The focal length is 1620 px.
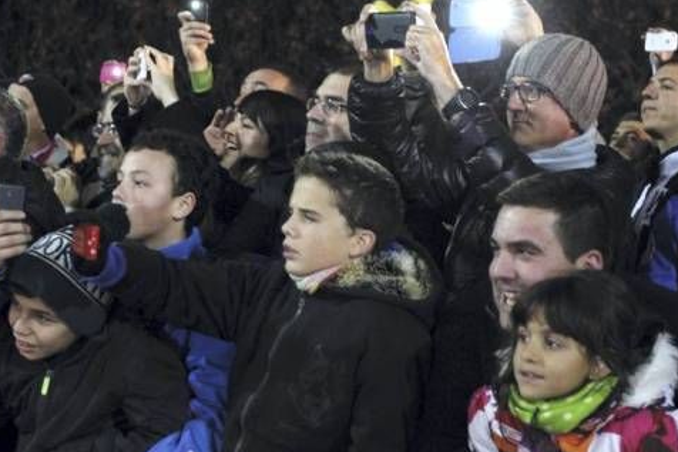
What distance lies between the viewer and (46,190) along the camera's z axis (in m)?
4.85

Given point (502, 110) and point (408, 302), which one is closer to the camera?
point (408, 302)

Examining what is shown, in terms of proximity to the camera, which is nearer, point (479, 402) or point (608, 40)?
point (479, 402)

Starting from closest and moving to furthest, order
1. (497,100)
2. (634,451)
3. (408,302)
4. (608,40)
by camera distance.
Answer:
1. (634,451)
2. (408,302)
3. (497,100)
4. (608,40)

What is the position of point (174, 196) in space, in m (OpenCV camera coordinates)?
(-0.47, -0.09, 4.60)

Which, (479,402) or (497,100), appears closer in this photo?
(479,402)

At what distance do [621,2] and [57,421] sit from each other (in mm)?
24911

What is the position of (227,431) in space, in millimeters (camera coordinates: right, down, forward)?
(-268, 492, 3876)

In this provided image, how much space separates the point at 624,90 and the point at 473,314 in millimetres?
22622

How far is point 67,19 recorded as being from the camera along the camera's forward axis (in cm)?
3527

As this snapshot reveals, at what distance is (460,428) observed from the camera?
3.55 metres

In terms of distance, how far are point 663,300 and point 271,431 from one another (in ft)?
3.12

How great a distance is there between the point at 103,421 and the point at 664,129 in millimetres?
2638

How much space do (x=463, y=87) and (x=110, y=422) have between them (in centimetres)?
147

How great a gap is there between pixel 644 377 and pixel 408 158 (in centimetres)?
153

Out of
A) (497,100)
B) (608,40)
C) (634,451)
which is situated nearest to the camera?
(634,451)

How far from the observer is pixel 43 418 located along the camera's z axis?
4.10 meters

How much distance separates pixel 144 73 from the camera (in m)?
6.76

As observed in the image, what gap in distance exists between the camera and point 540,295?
10.8ft

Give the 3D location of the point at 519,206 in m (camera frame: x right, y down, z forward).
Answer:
(0.41, -0.05, 3.69)

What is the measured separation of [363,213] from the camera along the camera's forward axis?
3.95m

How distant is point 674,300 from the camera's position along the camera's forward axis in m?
3.44

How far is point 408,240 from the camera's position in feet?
13.1
